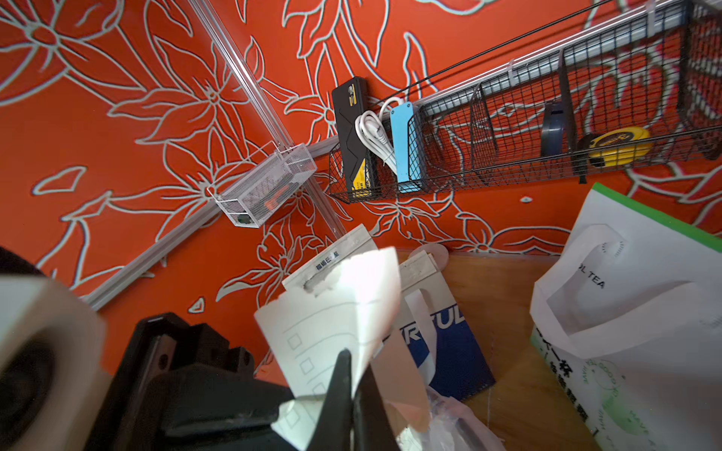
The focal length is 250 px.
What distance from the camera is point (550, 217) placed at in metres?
0.536

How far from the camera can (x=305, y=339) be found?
0.099 meters

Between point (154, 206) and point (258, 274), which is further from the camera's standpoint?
point (258, 274)

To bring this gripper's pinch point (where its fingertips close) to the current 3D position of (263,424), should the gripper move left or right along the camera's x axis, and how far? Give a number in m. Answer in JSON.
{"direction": "left", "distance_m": 0.034}

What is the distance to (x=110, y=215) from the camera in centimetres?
54.8

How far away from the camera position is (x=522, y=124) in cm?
45.8

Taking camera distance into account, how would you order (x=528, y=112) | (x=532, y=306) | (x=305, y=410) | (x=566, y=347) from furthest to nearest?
1. (x=528, y=112)
2. (x=532, y=306)
3. (x=566, y=347)
4. (x=305, y=410)

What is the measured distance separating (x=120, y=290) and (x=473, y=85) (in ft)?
2.607

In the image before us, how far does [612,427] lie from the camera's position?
28.3 cm

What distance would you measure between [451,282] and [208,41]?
895 millimetres

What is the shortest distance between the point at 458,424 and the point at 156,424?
20.4cm

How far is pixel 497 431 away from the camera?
1.272 ft

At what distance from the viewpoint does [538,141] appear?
46.0 centimetres

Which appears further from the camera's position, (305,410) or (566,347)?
(566,347)

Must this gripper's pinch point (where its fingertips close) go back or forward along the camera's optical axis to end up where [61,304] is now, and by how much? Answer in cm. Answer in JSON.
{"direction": "back", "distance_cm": 3.7}

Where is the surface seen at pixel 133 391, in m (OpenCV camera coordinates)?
(-0.088, 0.064, 0.101)

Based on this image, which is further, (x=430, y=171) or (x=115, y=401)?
(x=430, y=171)

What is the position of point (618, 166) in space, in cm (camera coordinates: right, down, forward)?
(32.2, -6.0, 30.6)

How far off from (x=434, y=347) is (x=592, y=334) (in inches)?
7.43

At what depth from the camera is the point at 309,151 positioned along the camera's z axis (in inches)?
30.76

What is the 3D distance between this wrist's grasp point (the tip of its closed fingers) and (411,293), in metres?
0.298

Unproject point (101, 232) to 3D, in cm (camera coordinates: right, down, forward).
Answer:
(-53.7, 2.6, 53.7)

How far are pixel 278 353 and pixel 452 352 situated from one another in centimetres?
37.6

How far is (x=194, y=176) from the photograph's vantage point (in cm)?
66.8

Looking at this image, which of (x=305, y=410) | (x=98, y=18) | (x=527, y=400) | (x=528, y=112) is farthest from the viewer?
(x=98, y=18)

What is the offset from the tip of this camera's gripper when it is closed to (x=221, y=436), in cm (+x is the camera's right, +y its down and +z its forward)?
(-4.8, 2.2, -0.4)

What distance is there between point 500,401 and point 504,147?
0.423 metres
